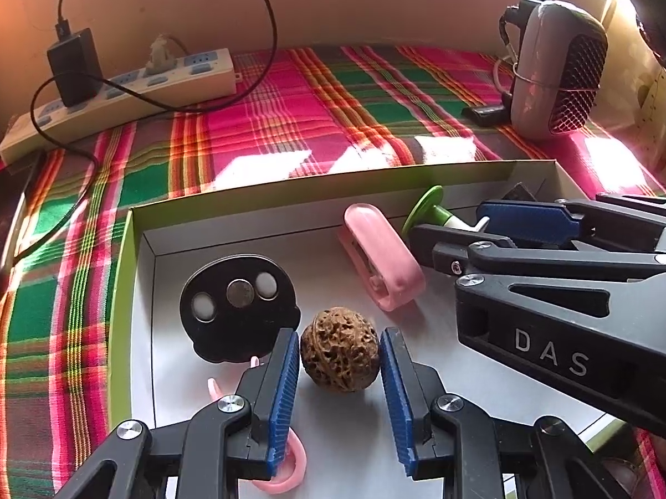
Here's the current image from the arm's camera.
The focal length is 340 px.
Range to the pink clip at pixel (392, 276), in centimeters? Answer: That's 13.5 centimeters.
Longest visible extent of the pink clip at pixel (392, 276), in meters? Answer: around 0.048 meters
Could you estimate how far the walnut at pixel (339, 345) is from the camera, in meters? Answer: It's about 0.110 meters away.
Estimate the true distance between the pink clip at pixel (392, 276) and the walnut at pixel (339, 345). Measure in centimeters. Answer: That's roughly 3.9 centimeters.
